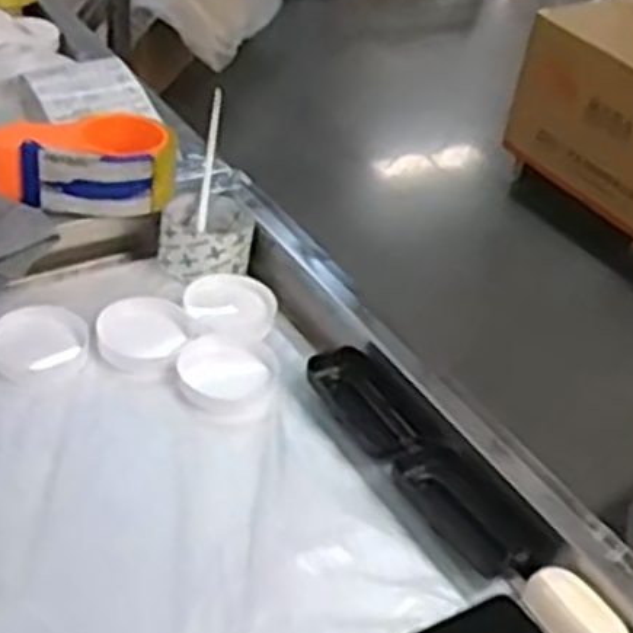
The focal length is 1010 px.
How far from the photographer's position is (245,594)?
630 millimetres

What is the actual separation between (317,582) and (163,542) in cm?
10.6

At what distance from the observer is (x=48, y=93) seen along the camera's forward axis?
40.72 inches

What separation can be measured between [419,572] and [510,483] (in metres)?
0.10

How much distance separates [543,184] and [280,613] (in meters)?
2.01

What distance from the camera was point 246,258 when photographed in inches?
35.63

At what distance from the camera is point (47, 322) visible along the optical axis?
796 millimetres

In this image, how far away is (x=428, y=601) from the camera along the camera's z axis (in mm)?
648

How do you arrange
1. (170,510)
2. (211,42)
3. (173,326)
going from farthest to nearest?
(211,42), (173,326), (170,510)

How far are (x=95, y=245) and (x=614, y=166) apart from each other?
163.3cm

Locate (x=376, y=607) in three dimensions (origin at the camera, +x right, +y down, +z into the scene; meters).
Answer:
(0.037, 0.184, 0.636)

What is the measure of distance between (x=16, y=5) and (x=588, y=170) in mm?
1465

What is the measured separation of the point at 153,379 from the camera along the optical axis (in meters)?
0.80

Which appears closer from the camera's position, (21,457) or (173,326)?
(21,457)

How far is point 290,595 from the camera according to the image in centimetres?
63.2

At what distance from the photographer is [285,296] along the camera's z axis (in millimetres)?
891

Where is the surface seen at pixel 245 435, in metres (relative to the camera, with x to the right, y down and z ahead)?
(-0.055, 0.090, 0.756)

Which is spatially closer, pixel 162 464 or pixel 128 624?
pixel 128 624

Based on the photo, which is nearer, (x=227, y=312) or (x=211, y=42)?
(x=227, y=312)

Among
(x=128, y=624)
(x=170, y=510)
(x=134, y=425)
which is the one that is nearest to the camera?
(x=128, y=624)

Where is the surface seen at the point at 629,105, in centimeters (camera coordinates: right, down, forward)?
(65.0, -43.8, 222.8)

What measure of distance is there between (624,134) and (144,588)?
188.4 cm

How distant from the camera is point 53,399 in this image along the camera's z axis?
2.498ft
